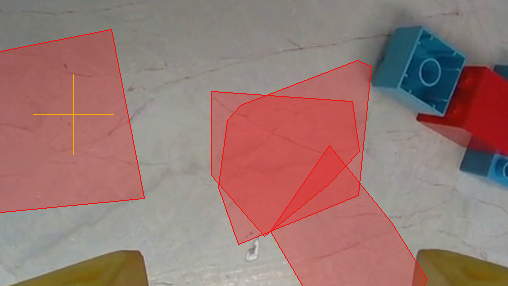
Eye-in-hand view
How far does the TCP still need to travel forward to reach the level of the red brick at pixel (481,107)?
roughly 13.2 centimetres

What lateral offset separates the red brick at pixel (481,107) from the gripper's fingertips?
right 9.6 centimetres

